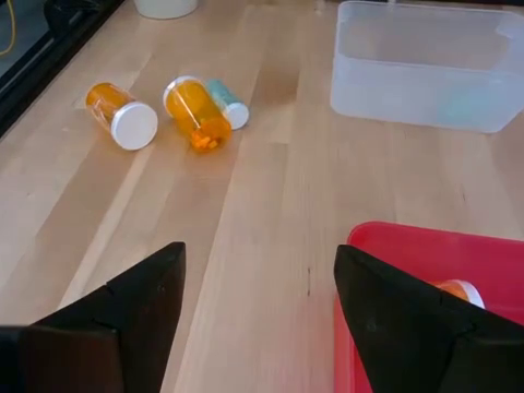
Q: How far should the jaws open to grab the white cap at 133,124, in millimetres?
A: roughly 43 millimetres
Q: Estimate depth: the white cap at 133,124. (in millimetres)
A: roughly 325 millimetres
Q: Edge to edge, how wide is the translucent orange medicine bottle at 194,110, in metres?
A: roughly 0.04 metres
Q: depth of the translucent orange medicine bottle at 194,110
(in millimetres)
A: roughly 330 millimetres
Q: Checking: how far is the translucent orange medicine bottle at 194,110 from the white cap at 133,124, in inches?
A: roughly 2 inches
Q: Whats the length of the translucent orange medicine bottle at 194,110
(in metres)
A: roughly 0.08 metres
